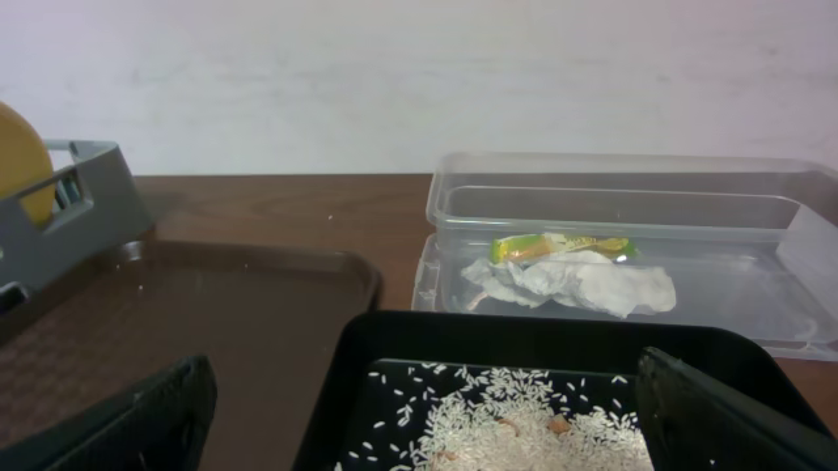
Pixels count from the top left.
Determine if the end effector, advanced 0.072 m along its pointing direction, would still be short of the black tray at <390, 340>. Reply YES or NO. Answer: YES.
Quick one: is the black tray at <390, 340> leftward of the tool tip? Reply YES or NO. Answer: YES.
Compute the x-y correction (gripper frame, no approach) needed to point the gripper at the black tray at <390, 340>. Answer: Left by 0.019 m; down by 0.130 m.
